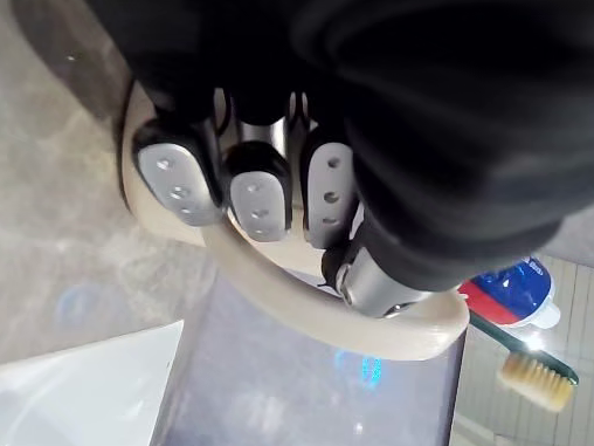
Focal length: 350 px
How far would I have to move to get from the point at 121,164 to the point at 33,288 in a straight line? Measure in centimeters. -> ~5cm
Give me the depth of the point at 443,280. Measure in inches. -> Roughly 3in.
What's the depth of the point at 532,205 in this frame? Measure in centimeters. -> It's 6cm away.
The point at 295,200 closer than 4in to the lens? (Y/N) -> N.
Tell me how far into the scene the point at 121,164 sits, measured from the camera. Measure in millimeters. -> I'd estimate 122mm.
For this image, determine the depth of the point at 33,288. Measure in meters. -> It's about 0.10m away.
